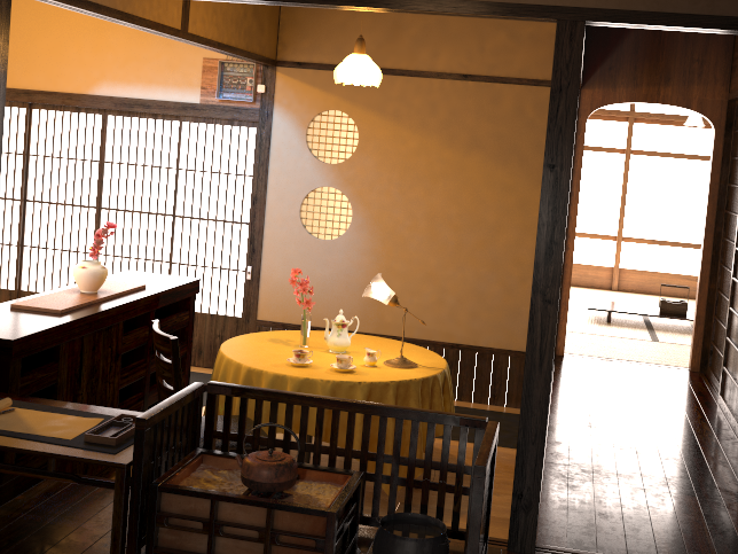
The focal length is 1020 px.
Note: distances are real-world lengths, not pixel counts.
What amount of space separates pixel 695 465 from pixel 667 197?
35.9ft

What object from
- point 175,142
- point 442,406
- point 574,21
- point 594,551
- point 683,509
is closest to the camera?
point 574,21

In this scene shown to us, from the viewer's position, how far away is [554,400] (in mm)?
6291

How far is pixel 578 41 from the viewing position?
3.65 m

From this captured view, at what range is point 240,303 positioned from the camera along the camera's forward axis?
9973mm

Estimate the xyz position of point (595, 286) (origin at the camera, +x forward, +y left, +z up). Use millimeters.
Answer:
(11727, -2618, -103)

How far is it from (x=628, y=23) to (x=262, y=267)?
489 centimetres

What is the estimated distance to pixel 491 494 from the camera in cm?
382

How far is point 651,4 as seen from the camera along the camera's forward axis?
3591 millimetres

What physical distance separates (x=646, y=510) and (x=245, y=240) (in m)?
6.09

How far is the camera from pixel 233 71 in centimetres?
792

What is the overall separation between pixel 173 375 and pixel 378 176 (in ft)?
11.2

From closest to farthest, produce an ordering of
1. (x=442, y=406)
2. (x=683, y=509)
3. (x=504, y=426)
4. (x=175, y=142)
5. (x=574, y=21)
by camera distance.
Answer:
(x=574, y=21)
(x=683, y=509)
(x=442, y=406)
(x=504, y=426)
(x=175, y=142)

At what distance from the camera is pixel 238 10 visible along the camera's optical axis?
272 inches

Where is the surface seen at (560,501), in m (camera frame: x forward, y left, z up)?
(4.51, -0.84, -0.98)

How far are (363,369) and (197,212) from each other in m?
4.90

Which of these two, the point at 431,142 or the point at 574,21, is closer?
the point at 574,21

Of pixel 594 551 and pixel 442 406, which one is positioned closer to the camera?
pixel 594 551

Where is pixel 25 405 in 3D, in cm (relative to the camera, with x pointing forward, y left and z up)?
(411, 136, -50)

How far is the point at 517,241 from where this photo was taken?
7.65 metres

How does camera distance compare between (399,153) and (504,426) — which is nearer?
(504,426)

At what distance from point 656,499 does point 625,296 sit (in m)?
6.86

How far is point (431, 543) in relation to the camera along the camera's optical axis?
3.50m
